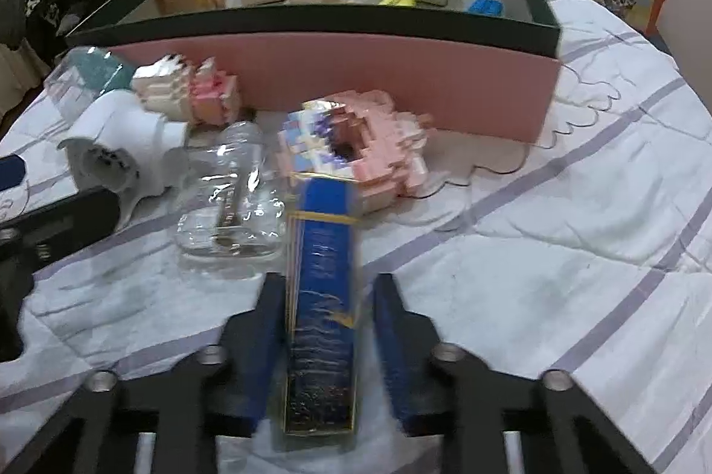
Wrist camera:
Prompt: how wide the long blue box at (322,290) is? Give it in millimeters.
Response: Maybe 21 mm.

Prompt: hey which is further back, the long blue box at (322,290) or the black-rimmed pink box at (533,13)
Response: Looks like the black-rimmed pink box.

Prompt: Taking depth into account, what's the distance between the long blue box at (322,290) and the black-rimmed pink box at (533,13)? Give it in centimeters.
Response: 16.2 cm

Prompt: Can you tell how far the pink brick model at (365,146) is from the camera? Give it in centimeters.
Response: I'd say 14.0 cm.

